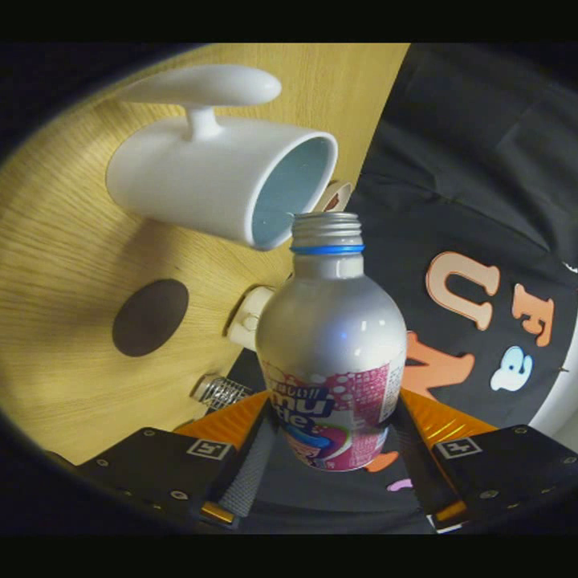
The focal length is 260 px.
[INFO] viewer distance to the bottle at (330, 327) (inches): 3.6
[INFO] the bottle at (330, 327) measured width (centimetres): 6.2
